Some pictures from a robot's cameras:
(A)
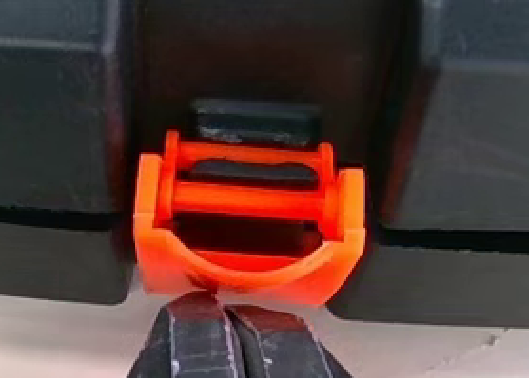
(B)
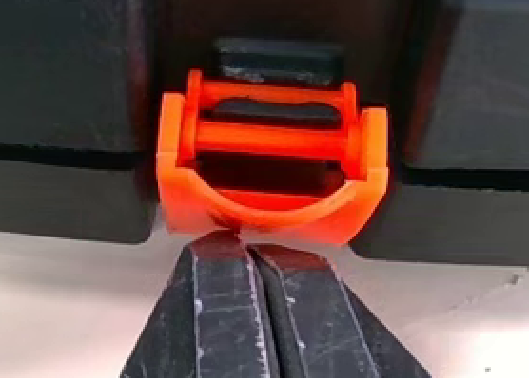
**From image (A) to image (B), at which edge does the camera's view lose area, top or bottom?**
Top

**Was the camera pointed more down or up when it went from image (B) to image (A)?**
Up

